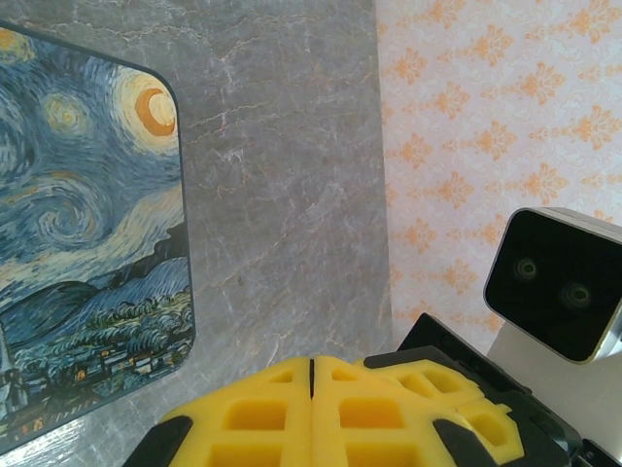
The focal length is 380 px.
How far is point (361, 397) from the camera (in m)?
0.070
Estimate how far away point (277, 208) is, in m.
0.358
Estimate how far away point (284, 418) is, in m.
0.070
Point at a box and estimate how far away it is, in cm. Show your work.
Position in the image: (88, 244)
Endpoints: (97, 53), (97, 407)
Span in the image = 407 - 53 = 354 px
Physical span ≈ 12.7 cm
Depth = focal length · physical span / span in the image = 380 · 12.7 / 354 = 13.6 cm
